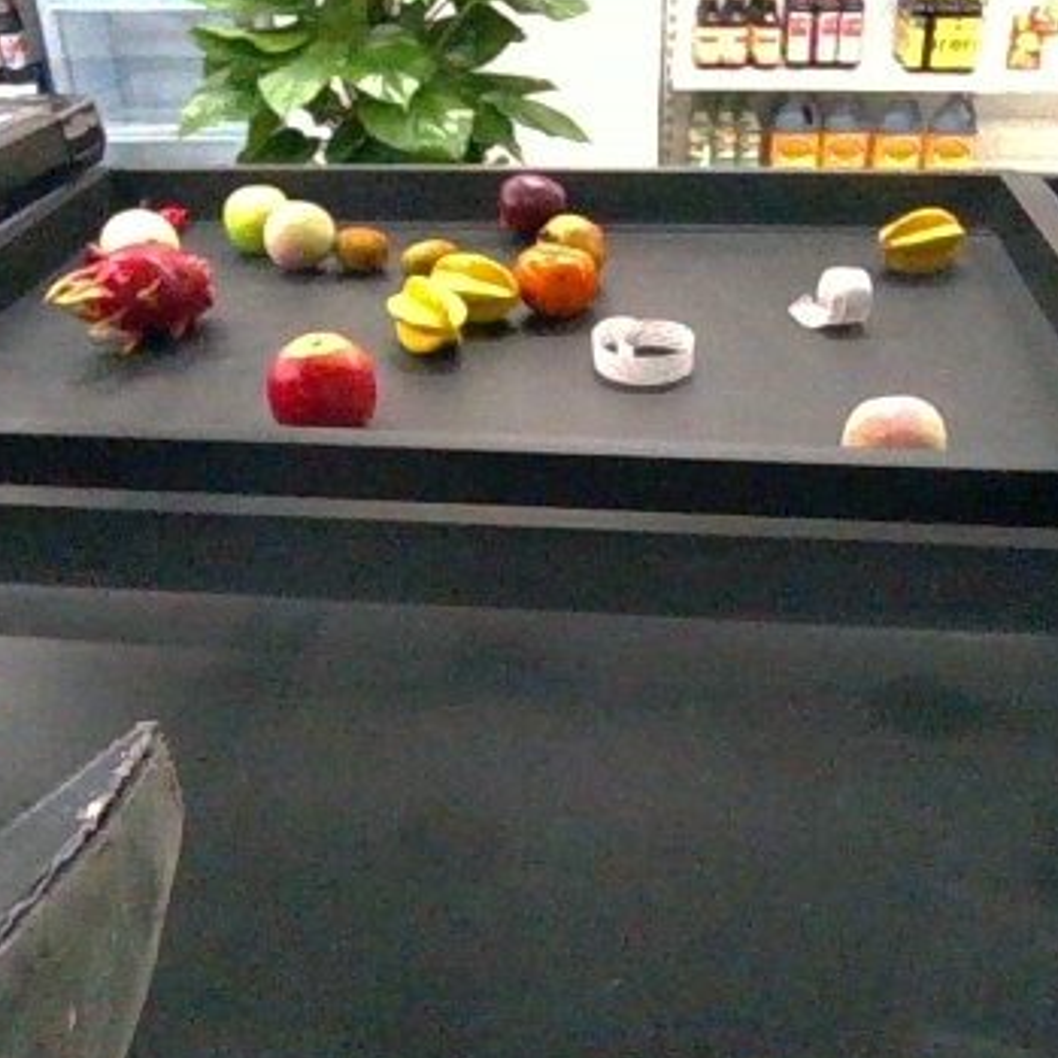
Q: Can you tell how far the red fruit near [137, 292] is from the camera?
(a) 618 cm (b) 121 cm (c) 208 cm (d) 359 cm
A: b
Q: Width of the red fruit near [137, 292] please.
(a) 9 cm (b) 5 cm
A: a
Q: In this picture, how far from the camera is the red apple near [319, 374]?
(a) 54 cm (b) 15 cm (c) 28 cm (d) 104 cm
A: d
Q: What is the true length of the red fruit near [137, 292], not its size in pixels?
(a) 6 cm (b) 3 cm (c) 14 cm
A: c
